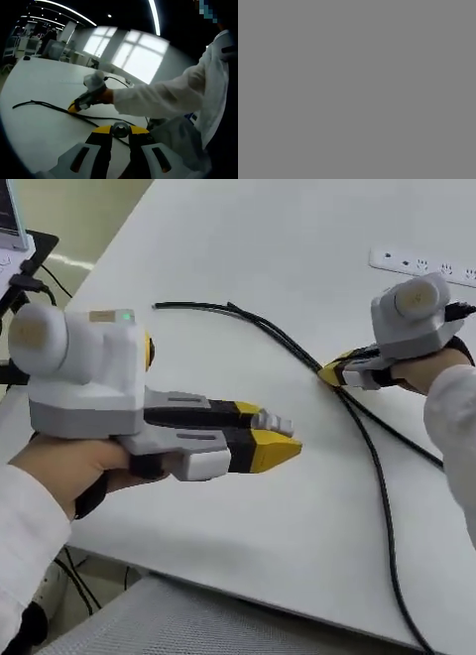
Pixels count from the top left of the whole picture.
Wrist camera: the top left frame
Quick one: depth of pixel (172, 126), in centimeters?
30 centimeters.

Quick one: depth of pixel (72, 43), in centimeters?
411 centimeters.

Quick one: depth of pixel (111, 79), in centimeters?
128 centimeters.

